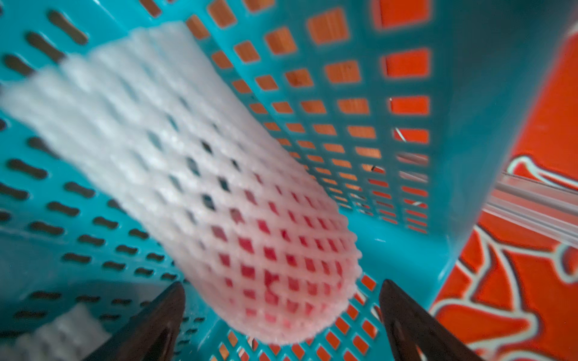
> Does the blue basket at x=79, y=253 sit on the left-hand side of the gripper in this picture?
yes
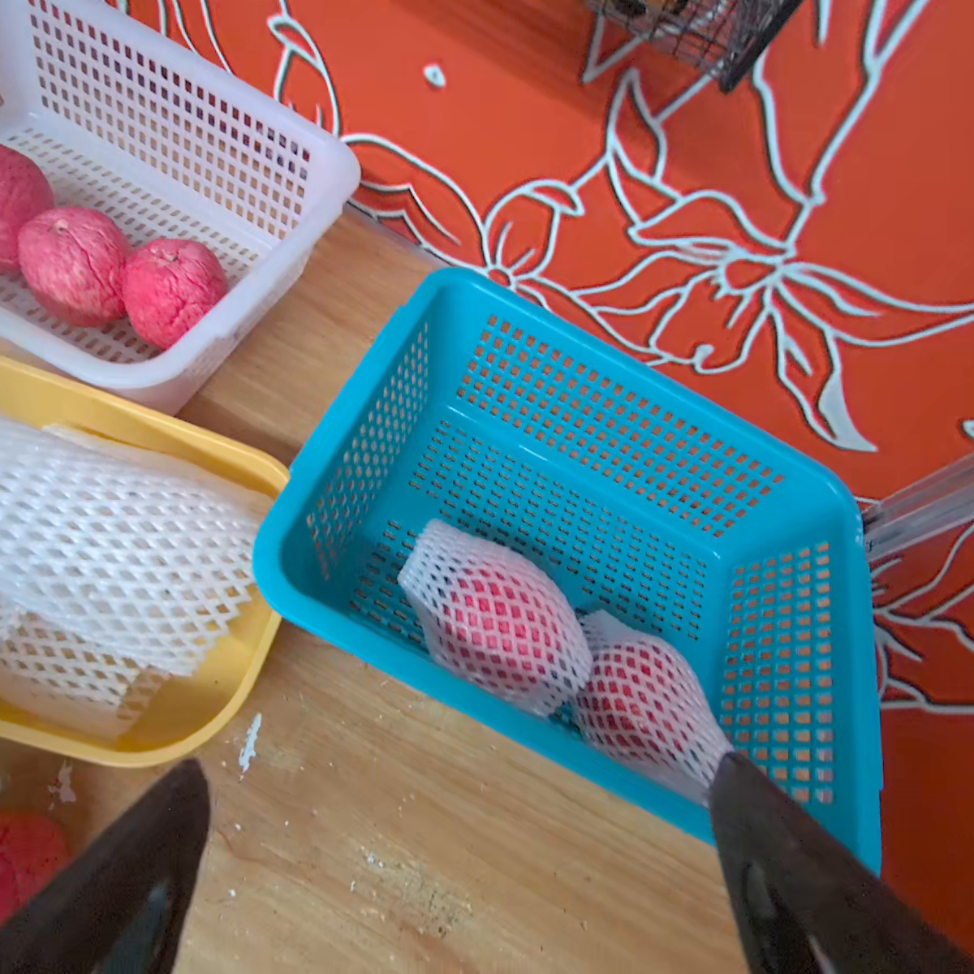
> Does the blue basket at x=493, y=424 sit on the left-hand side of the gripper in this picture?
no
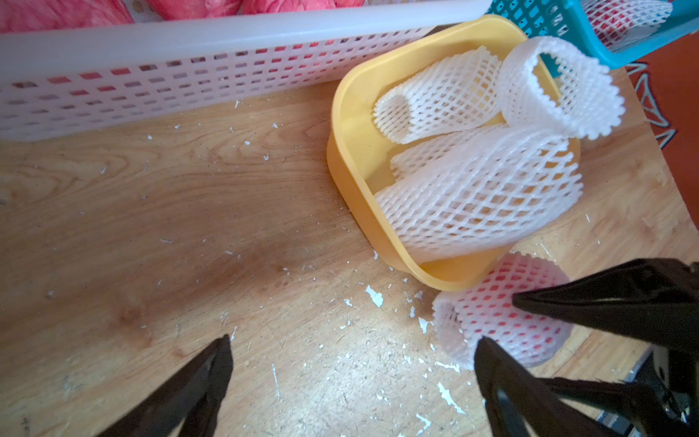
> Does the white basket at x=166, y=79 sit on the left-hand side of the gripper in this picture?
yes
